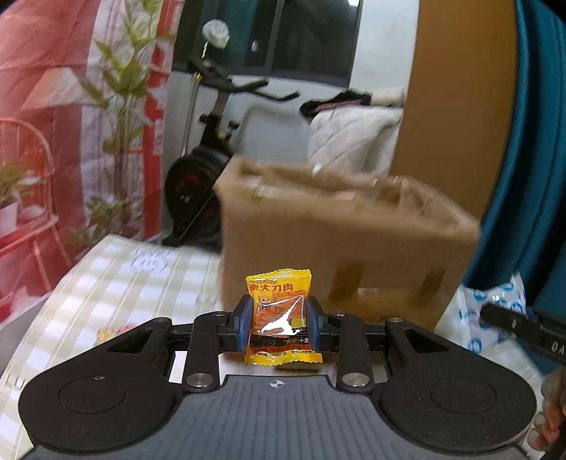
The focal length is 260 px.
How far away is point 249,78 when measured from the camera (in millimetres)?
1335

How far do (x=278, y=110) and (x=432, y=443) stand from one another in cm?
147.1

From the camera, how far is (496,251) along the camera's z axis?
0.579 meters

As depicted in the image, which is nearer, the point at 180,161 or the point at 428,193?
the point at 428,193

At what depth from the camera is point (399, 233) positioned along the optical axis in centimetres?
23.5

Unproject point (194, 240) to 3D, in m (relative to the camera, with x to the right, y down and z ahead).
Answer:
(-0.511, 0.000, 1.476)

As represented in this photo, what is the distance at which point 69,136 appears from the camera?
22.77 inches

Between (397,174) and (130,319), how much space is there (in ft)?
2.300

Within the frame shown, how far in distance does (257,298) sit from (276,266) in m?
0.103

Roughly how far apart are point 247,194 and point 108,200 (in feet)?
2.869

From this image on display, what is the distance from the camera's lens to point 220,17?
1329 mm

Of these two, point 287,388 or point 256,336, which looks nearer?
point 287,388

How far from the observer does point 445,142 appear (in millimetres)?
575

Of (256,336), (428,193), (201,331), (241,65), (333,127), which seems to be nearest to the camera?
(201,331)

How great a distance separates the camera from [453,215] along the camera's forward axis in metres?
0.304

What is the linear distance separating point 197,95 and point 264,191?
1596mm

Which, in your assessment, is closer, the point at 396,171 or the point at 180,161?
the point at 396,171

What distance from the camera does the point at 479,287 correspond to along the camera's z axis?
0.631m

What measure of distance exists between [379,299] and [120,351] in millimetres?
261

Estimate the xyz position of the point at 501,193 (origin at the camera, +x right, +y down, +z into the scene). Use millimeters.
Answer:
(602, -129, 532)

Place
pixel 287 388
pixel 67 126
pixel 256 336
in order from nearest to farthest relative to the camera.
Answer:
pixel 287 388
pixel 256 336
pixel 67 126

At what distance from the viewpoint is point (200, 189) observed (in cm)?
127.8

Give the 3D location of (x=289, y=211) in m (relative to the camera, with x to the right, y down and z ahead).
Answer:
(0.006, -0.024, 0.222)
